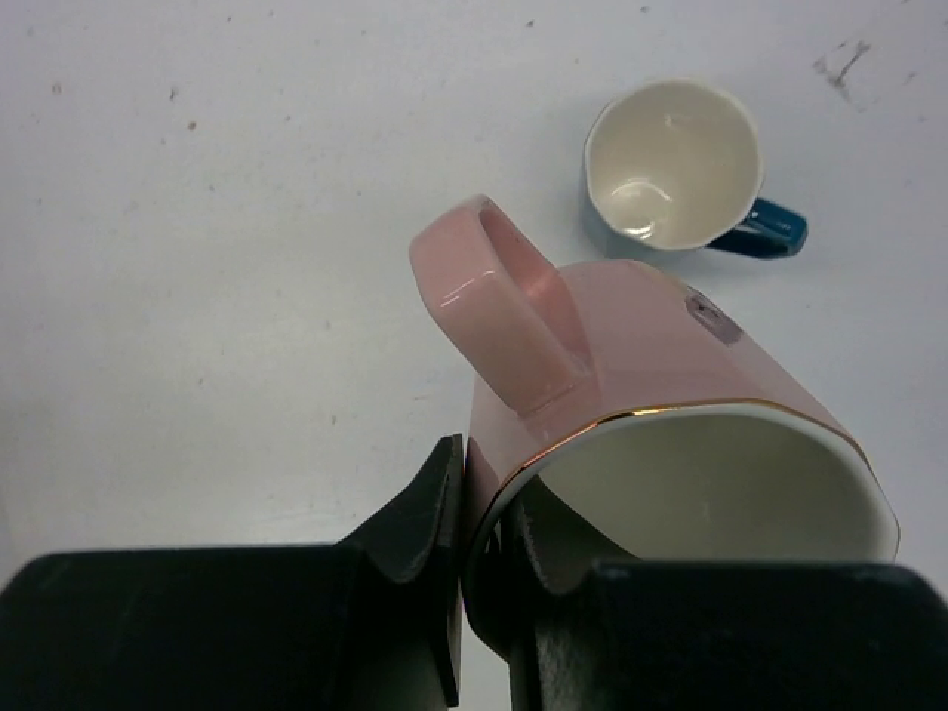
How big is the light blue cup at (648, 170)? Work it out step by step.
Physical size: about 8.2 cm
Edges: (584, 172), (762, 167)
Apparent size = sqrt((762 - 584)^2 + (172 - 167)^2) = 178 px
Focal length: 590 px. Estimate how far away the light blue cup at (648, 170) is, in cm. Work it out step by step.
Depth = focal length * physical size / apparent size = 590 * 8.2 / 178 = 27.2 cm
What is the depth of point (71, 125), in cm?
41.6
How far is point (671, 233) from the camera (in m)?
0.276
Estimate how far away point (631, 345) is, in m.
0.109
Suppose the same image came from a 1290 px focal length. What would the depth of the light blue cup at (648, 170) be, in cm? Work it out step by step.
Depth = focal length * physical size / apparent size = 1290 * 8.2 / 178 = 59.4 cm
